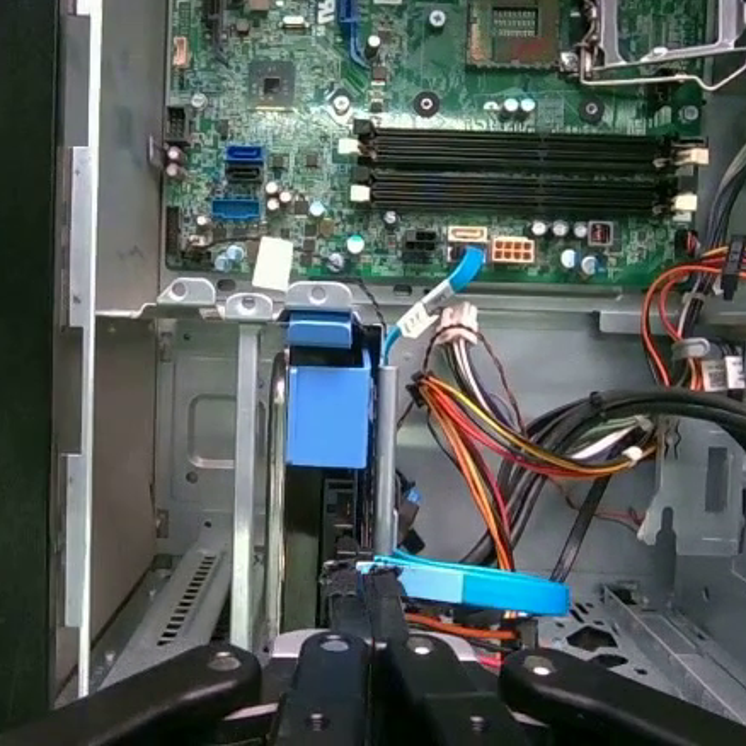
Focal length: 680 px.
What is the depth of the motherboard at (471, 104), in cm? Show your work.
Real span ≈ 24.6 cm
Edge pixels: (168, 100), (703, 108)
Apparent span = √((703 − 168)² + (108 − 100)²) = 535 px
Distance from the camera = focal length × real span / apparent span = 680 × 24.6 / 535 = 31.3 cm
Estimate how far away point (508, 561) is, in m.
0.26
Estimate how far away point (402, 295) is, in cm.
32.3
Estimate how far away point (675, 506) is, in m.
0.27
